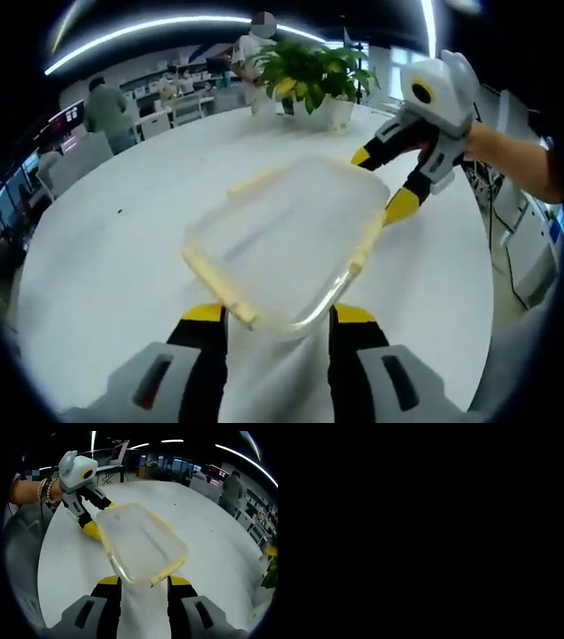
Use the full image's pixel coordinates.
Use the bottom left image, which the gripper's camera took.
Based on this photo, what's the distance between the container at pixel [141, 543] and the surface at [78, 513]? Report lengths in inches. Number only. 5.8
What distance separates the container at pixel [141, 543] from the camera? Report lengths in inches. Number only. 7.9
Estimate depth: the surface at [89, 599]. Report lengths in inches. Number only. 2.0
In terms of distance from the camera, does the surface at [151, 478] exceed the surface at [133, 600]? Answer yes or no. yes
